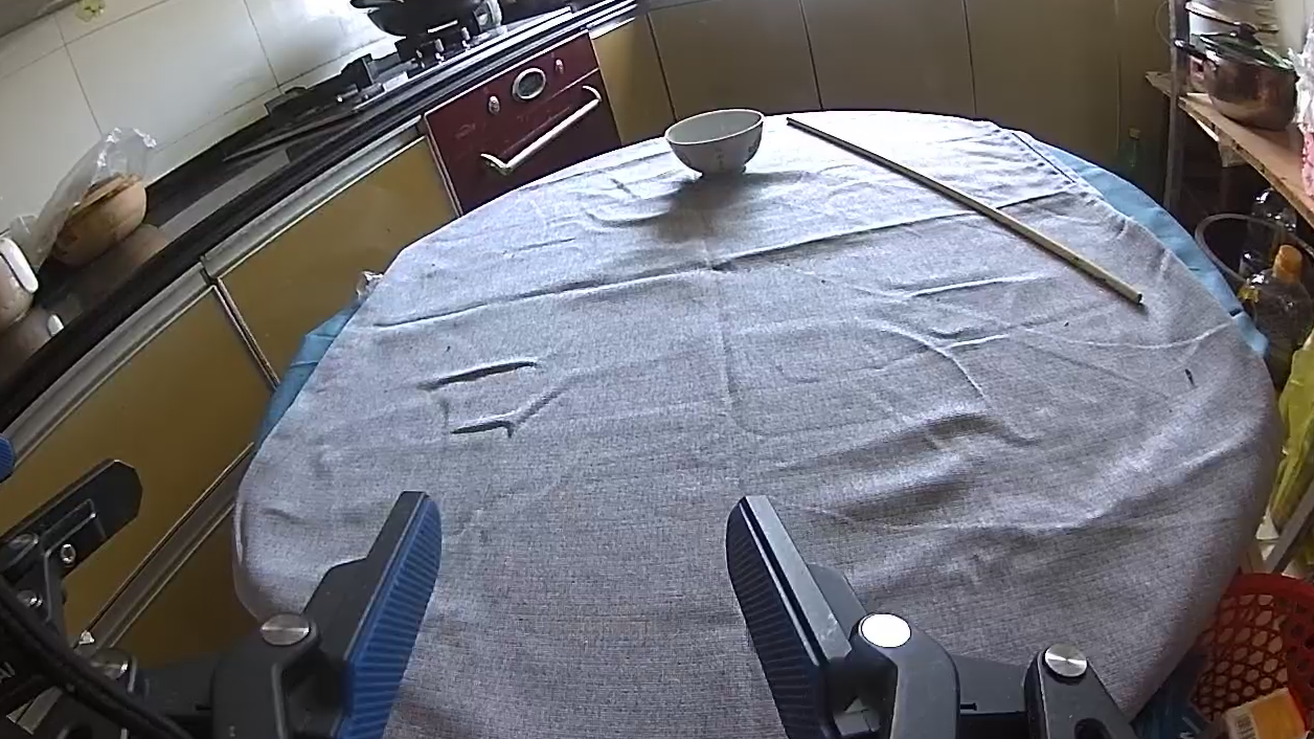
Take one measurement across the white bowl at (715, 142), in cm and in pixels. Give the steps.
True size: about 10.4 cm
Edge pixels: (670, 150), (762, 136)
Size in pixels = sqrt((762 - 670)^2 + (150 - 136)^2) = 93 px
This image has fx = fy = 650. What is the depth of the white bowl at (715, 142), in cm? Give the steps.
Depth = focal length * true size / size in pixels = 650 * 10.4 / 93 = 72.7 cm
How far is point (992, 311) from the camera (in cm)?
39.1
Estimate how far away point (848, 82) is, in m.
1.468
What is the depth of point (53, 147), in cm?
85.6
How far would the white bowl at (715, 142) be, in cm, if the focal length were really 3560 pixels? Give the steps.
Depth = focal length * true size / size in pixels = 3560 * 10.4 / 93 = 398.1 cm
